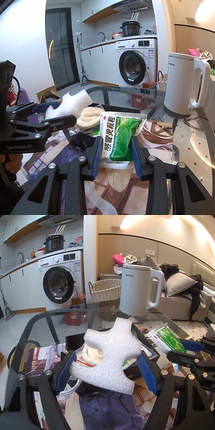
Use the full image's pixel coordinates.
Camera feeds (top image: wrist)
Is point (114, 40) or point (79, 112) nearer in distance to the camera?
point (79, 112)

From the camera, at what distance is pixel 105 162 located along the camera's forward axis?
4.21 inches

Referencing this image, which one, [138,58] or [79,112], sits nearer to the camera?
[79,112]

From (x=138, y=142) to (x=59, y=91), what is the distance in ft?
7.759

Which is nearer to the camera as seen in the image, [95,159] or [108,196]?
[95,159]

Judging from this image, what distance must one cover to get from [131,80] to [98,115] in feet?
3.801

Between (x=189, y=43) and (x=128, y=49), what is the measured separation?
97.2cm

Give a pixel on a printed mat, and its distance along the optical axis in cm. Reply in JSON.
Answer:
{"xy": [125, 187], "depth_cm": 14.9}

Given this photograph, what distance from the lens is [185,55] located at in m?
0.217

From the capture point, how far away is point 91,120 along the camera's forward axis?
23.1 centimetres

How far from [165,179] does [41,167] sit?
0.295 m

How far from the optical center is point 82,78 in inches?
91.83

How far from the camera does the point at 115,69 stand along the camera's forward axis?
1.606m

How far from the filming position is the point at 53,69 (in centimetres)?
190.5

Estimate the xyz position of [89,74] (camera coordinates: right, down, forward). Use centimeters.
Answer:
(-42.5, -76.4, 225.9)

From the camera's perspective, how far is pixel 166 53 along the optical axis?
89.7 centimetres

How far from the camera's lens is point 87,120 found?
0.743 ft

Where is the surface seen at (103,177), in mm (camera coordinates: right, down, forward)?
(-11, 144, 175)
